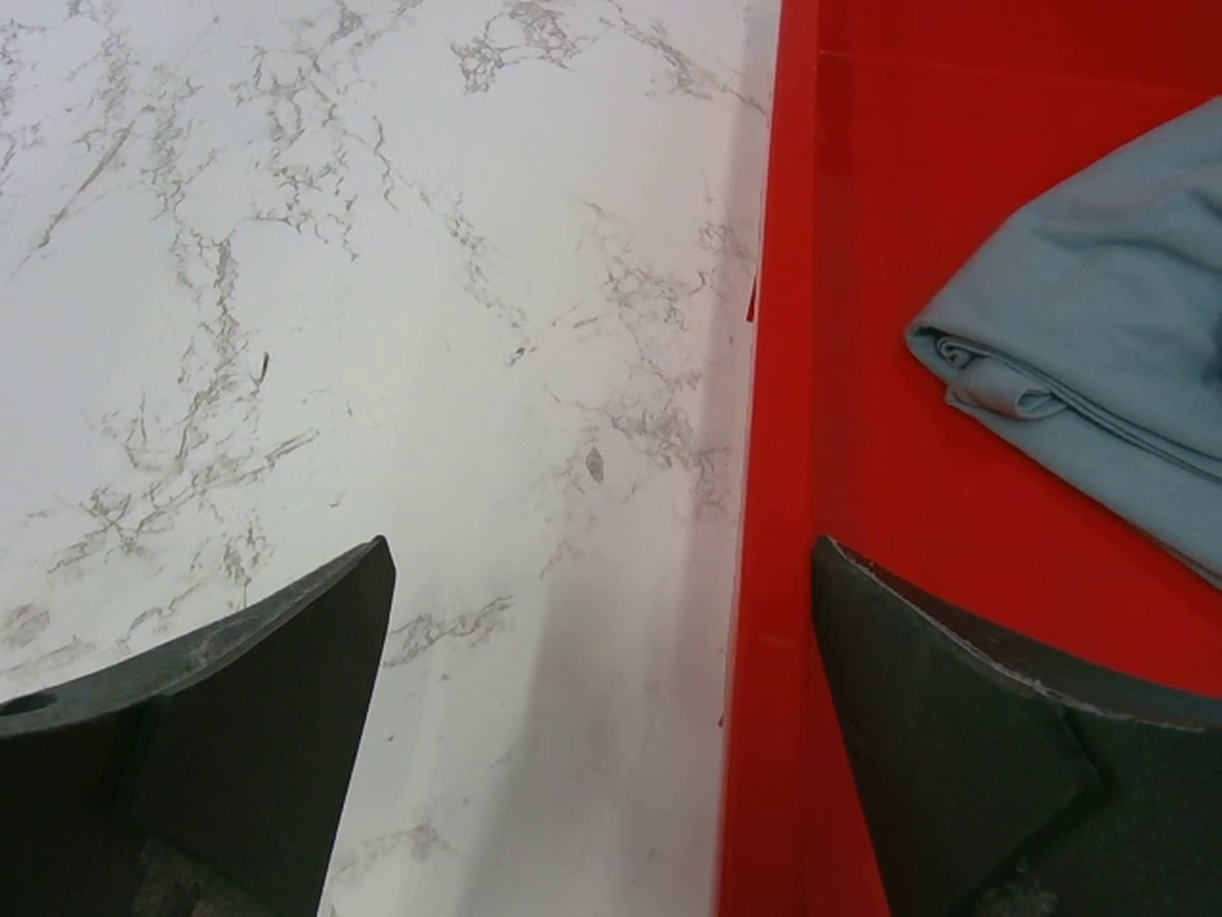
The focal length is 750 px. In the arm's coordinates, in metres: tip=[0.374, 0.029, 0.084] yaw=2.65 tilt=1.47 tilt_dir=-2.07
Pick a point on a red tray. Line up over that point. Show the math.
Red tray: pixel (930, 113)
Where the gripper would land: (591, 684)
Error right in the image ≈ 0.161 m
Error up in the image ≈ 0.270 m
Image right, in the arm's axes = (cos(yaw), sin(yaw)) = (cos(2.65), sin(2.65)) = (-0.882, 0.472)
Image up, in the arm's axes = (-sin(yaw), cos(yaw)) = (-0.472, -0.882)
Move = error right × image right + error up × image up = 0.161 × (-0.882, 0.472) + 0.270 × (-0.472, -0.882) = (-0.269, -0.162) m
New position = tip + move = (0.374, 0.029) + (-0.269, -0.162) = (0.105, -0.133) m
Length of the move = √((-0.269)² + (-0.162)²) = 0.314 m
Lined up before moving (within 0.02 m)? 0.314 ≥ 0.02, so no
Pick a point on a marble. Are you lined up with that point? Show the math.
Marble: pixel (396, 268)
Where the gripper would land: (591, 684)
Error right in the image ≈ -0.079 m
Error up in the image ≈ 0.164 m
Image right, in the arm's axes = (cos(yaw), sin(yaw)) = (cos(2.65), sin(2.65)) = (-0.882, 0.472)
Image up, in the arm's axes = (-sin(yaw), cos(yaw)) = (-0.472, -0.882)
Move = error right × image right + error up × image up = -0.079 × (-0.882, 0.472) + 0.164 × (-0.472, -0.882) = (-0.008, -0.182) m
New position = tip + move = (0.374, 0.029) + (-0.008, -0.182) = (0.366, -0.153) m
Length of the move = √((-0.008)² + (-0.182)²) = 0.182 m
Lined up (within 0.02 m)? 0.182 ≥ 0.02, so no
